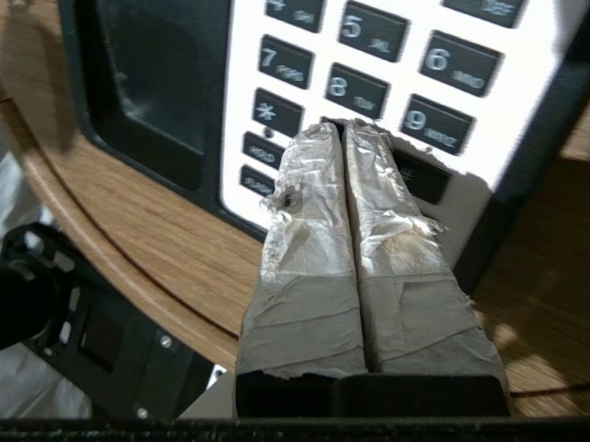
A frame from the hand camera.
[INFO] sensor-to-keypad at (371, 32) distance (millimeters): 100
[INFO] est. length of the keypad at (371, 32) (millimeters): 13
